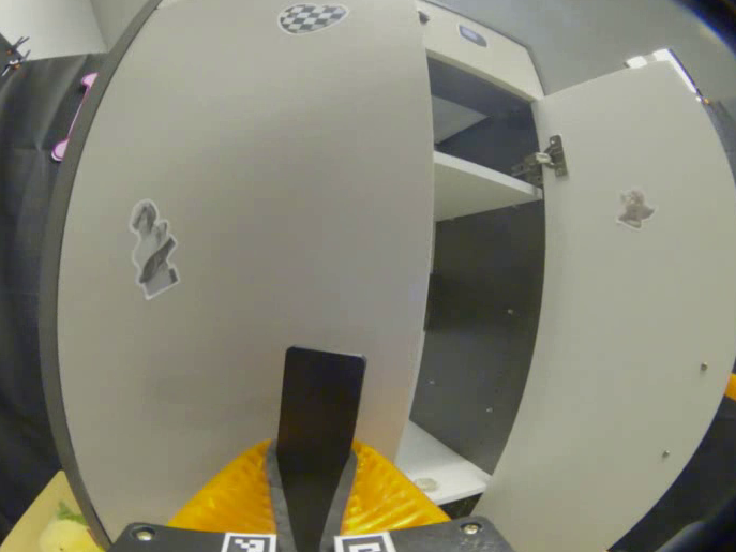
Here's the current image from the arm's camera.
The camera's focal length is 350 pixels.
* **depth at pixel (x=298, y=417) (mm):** 125
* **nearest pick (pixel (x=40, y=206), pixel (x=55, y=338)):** pixel (x=55, y=338)
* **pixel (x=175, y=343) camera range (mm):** 142
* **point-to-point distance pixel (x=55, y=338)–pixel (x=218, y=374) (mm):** 91
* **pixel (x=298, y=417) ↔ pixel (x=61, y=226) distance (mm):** 155
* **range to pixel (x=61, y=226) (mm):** 117
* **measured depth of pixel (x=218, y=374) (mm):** 150
